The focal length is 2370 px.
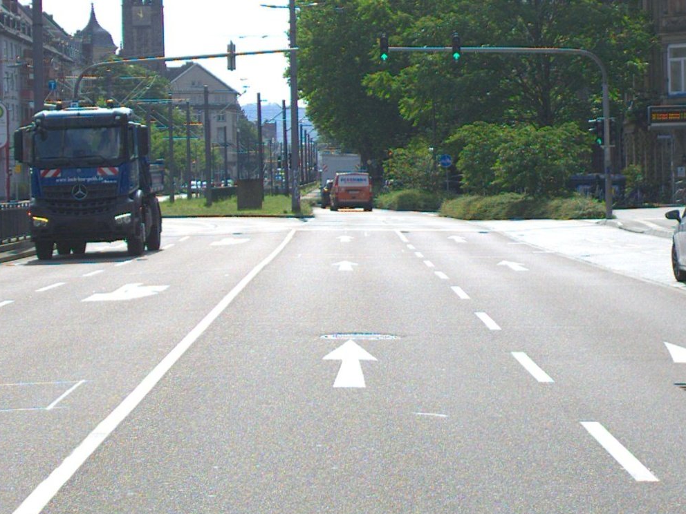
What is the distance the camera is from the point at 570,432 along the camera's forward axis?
15.1 m

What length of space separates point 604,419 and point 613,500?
156 inches

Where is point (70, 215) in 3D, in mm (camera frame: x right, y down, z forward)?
(-6183, -951, 53829)

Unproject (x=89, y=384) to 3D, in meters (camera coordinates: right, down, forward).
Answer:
(-1.98, 0.99, 18.54)

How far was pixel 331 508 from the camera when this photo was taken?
38.5 feet

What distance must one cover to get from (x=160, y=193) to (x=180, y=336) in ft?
98.6

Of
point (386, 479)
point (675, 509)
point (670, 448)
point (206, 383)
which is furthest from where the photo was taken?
point (206, 383)

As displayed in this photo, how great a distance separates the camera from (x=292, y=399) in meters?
17.2

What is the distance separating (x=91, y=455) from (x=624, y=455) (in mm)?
3115

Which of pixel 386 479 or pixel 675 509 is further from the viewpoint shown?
pixel 386 479

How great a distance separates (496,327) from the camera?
25.3 m

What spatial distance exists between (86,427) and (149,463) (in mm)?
2237

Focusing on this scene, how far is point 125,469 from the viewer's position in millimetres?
12987

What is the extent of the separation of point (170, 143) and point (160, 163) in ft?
1.64

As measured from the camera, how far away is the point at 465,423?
15.7 m

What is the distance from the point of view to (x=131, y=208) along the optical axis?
5372 centimetres

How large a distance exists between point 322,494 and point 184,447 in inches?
83.6

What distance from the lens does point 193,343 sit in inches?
902

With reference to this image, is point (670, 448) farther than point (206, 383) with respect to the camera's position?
No

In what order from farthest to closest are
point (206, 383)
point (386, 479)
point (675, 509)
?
point (206, 383)
point (386, 479)
point (675, 509)

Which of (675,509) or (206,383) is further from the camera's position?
(206,383)

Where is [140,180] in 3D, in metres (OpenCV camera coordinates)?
(-4.58, -1.72, 53.66)

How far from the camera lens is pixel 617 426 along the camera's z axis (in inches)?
609
